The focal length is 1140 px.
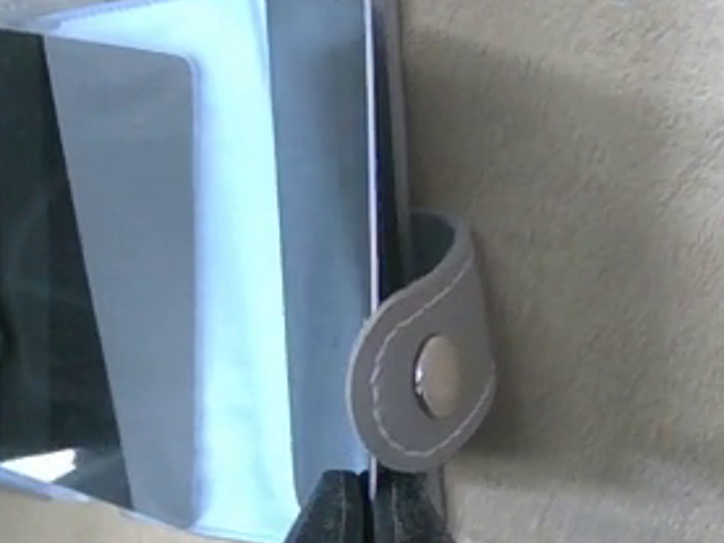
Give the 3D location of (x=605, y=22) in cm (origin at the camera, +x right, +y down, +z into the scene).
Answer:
(3.1, -3.2, 14.9)

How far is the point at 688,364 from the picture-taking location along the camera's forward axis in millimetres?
151

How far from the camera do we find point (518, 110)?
15.9 cm

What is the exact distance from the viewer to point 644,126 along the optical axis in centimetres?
14.8

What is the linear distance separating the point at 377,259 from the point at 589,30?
0.044 m

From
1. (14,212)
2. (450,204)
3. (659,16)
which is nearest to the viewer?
(659,16)

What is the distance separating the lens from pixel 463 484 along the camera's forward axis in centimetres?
17.8

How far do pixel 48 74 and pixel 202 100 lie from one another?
3.6cm

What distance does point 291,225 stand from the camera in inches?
6.96

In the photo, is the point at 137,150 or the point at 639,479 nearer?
the point at 639,479

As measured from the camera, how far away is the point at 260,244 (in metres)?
0.180

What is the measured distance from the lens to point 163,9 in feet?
0.599

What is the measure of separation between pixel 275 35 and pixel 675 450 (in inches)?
3.28

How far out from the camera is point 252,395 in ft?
0.615

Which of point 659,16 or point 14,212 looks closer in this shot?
point 659,16

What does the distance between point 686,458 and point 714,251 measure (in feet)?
0.096

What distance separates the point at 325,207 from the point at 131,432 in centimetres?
6.2

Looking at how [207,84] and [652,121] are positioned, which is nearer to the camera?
[652,121]

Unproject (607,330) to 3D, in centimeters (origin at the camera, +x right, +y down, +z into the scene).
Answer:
(3.4, 0.8, 15.7)

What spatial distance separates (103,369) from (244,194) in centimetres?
4.9

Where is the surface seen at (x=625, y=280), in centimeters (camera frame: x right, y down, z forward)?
(3.6, 0.1, 15.4)

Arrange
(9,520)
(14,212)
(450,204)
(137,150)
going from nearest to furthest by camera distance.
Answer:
(450,204) → (137,150) → (14,212) → (9,520)

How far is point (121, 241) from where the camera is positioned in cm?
19.7
